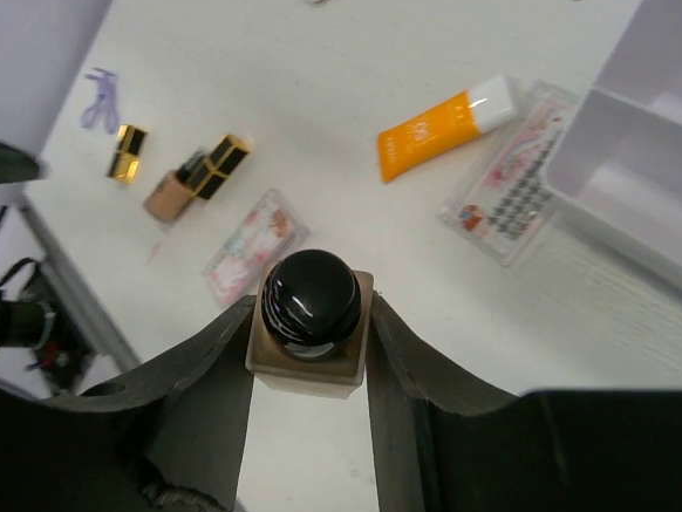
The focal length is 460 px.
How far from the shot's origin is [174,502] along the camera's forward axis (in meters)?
0.070

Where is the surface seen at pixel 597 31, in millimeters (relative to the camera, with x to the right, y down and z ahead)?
(175, -154, 314)

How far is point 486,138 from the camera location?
0.341 metres

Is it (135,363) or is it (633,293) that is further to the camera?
(135,363)

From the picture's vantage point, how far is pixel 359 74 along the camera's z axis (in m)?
0.420

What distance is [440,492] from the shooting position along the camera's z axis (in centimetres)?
5.6

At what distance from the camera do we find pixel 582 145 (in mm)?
254

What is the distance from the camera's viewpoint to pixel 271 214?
0.427 m

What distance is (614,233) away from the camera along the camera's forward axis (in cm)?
23.7

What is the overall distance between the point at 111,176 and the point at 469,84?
18.04 inches

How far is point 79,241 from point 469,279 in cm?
56.2

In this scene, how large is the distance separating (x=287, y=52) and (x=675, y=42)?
0.350m

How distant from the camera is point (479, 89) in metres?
0.323

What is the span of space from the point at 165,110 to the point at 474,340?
18.98 inches

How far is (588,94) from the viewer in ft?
0.731

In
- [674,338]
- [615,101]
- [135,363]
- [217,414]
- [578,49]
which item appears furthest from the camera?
[135,363]

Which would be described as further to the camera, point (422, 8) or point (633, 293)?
point (422, 8)

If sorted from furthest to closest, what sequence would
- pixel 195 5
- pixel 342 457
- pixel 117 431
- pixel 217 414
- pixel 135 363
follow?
pixel 195 5, pixel 135 363, pixel 342 457, pixel 217 414, pixel 117 431

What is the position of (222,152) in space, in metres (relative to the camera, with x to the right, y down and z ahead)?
(-0.123, -0.107, 0.472)

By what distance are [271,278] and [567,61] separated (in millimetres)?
306

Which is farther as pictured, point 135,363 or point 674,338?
point 135,363

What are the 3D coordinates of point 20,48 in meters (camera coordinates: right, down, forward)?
(-0.508, -0.329, 0.707)

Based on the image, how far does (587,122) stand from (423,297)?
0.161 metres
